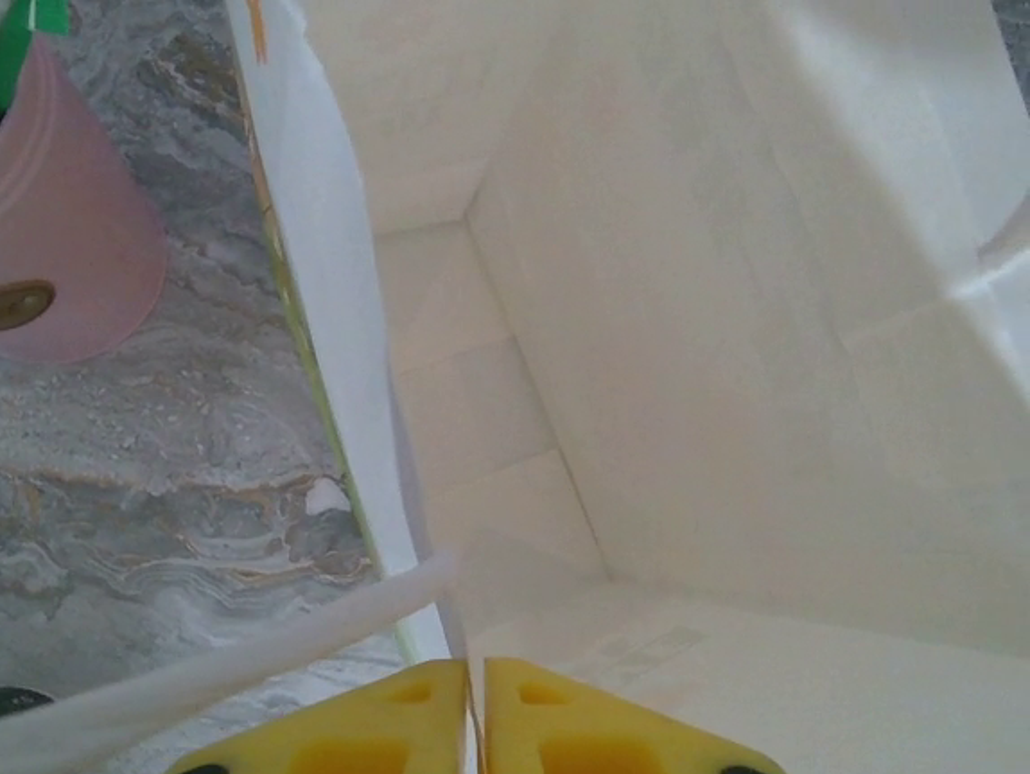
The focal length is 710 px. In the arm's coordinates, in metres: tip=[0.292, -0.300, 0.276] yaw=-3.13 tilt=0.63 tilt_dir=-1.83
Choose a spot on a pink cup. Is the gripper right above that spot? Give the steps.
Pink cup: at (38, 252)
Going straight down, the gripper lands at: (374, 587)
Gap right in the picture ≈ -0.121 m
Gap up in the picture ≈ 0.116 m
Picture right, in the arm's axes = (cos(yaw), sin(yaw)) = (cos(-3.13), sin(-3.13)) = (-1.000, -0.012)
Picture up, in the arm's axes = (-sin(yaw), cos(yaw)) = (0.012, -1.000)
Move = gap right · picture right + gap up · picture up = -0.121 · (-1.000, -0.012) + 0.116 · (0.012, -1.000) = (0.122, -0.115) m
Goal = tip + move = (0.292, -0.300) + (0.122, -0.115) = (0.414, -0.415) m
Distance to move = √(0.122² + (-0.115)²) = 0.168 m
Lined up (within 0.02 m)? 0.168 ≥ 0.02, so no
